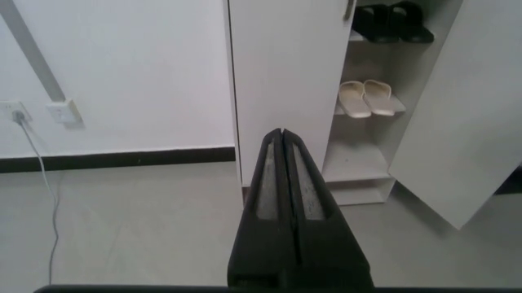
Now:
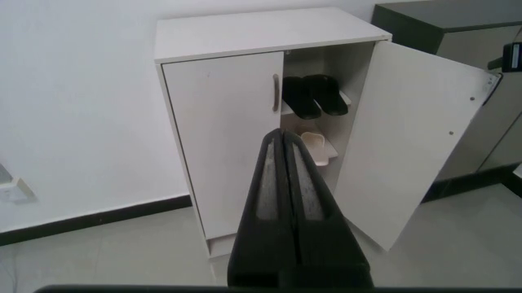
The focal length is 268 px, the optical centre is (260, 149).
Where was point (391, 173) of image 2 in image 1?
[483, 120]
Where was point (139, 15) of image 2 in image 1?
out of view
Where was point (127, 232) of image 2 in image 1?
[164, 176]
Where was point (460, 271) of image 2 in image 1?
out of view
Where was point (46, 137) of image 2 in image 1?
[99, 55]
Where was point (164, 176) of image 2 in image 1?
[207, 120]
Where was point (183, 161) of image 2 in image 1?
[234, 69]
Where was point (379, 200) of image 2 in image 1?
[459, 159]
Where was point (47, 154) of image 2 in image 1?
[99, 75]
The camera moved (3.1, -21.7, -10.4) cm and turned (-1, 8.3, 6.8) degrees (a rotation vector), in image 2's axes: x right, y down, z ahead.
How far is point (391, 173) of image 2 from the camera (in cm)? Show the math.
Same point in image 1: (483, 120)
Lens distortion: small
With the camera's turn undone = (483, 120) rotated by (1, -8.3, -6.8) degrees = (420, 97)
Shift in y = 97 - 173 = -76 px
Pixels from centre = 97 - 149 = -52 px
Depth = (focal length · move down - pixels from centre · move ahead) / shift = (268 · (-21.7) - (-52) · (-10.4)) / (-76) = (-5815.6 - 540.8) / (-76) = -6356.4 / (-76) = 83.6 cm
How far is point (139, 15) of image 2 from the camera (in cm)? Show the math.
Same point in image 1: out of view, so can't triangulate
Depth ≈ 75.7 cm
